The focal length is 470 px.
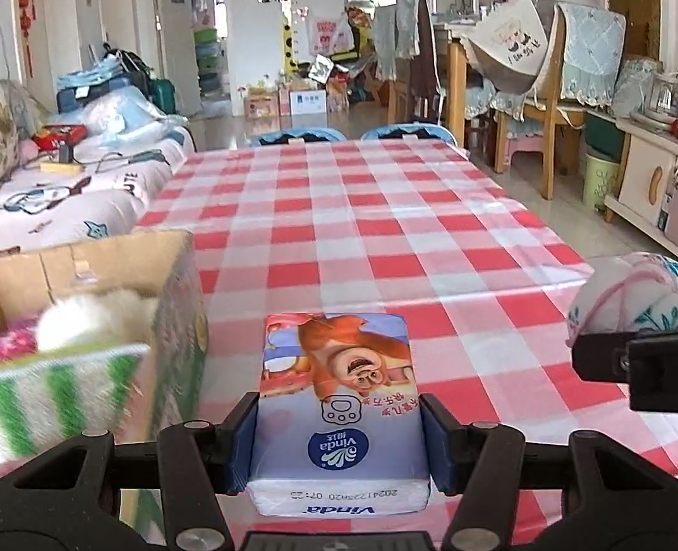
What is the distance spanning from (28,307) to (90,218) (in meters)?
0.615

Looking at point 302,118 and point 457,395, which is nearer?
point 457,395

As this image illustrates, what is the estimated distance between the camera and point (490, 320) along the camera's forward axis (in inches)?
13.25

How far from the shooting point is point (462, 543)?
58mm

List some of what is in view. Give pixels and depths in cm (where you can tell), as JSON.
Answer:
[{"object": "checked tablecloth", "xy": [368, 232], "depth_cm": 48.9}, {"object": "green-striped cloth", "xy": [51, 395]}, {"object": "open cardboard box", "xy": [76, 293]}]

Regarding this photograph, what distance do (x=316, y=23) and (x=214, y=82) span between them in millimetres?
1443

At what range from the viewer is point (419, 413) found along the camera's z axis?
0.414ft

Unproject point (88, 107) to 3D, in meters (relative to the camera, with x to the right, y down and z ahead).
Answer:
(-0.937, -0.637, 1.502)

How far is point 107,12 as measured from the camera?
2787 millimetres

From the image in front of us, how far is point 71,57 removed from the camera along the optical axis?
2185mm

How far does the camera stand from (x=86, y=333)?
21.2 centimetres

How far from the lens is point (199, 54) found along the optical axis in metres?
4.347

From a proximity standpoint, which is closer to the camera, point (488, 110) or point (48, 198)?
point (48, 198)

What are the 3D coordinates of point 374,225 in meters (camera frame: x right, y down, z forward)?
(0.038, -0.054, 0.502)

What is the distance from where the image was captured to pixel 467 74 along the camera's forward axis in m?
1.981

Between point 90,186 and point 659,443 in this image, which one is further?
point 90,186

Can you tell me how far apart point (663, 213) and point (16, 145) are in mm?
2092

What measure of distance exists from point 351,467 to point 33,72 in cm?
277.4
